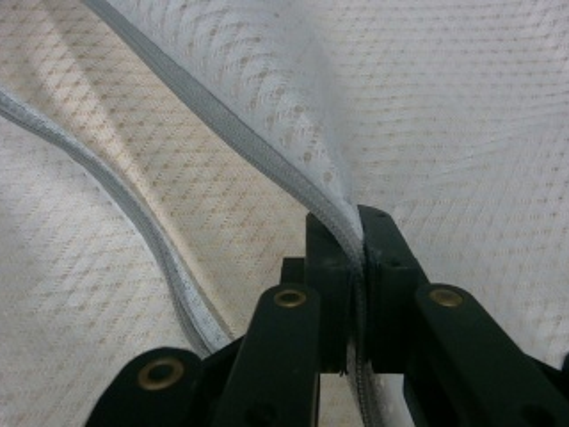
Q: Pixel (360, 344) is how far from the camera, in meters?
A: 0.081 m.
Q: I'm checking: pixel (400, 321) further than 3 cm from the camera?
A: Yes.
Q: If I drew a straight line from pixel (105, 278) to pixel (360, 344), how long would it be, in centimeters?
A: 10.0 cm.
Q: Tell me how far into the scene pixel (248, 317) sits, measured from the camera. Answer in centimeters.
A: 14.0 cm.
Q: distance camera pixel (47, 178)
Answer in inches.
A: 5.9 in.
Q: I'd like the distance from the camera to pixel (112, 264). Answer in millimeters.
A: 143 mm.
